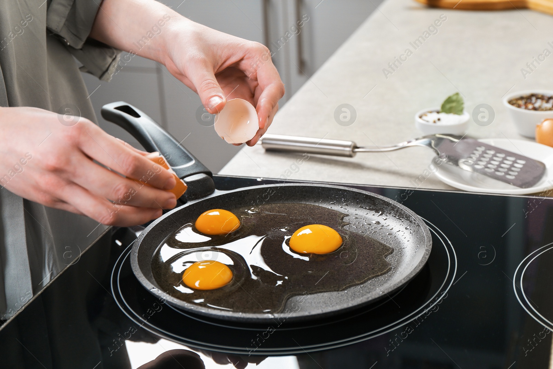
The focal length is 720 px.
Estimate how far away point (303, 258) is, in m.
0.608
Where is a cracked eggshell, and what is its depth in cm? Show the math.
Pixel: (236, 121)
Opposite edges: (226, 141), (247, 102)
Apparent span = √((247 - 226)² + (141 - 102)²) = 44 px
Real span ≈ 4.3 cm
Distance = focal length × real span / apparent span = 720 × 4.3 / 44 = 70.4 cm
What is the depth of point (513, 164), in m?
0.757
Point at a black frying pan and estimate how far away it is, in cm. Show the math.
Pixel: (250, 197)
Opposite edges: (102, 115), (418, 270)
Apparent span = √((418 - 102)² + (270 - 115)²) = 352 px
Real span ≈ 32.2 cm
Distance = focal length × real span / apparent span = 720 × 32.2 / 352 = 65.9 cm
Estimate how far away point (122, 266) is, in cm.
61.4
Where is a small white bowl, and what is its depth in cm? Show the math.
Pixel: (441, 127)
Opposite edges: (414, 122), (468, 127)
Apparent span = √((468 - 414)² + (127 - 122)²) = 54 px
Real span ≈ 6.5 cm
Distance = focal length × real span / apparent span = 720 × 6.5 / 54 = 86.7 cm
